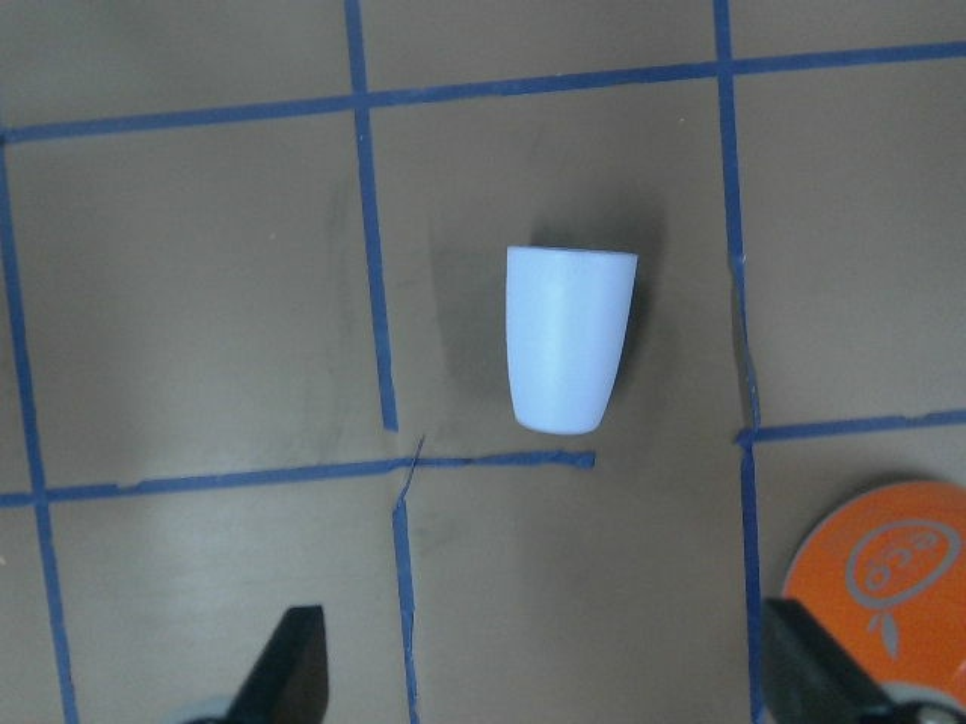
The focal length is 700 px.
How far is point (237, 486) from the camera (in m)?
0.475
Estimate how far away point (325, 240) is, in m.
0.463
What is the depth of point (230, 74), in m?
0.455
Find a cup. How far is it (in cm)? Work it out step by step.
Location: (568, 340)
Opposite edges: (559, 433), (573, 249)
Size in the image = √((573 − 559)² + (433 − 249)²) = 185 px
Actual size ≈ 10.8 cm
Depth = focal length × actual size / size in the image = 700 × 10.8 / 185 = 40.9 cm
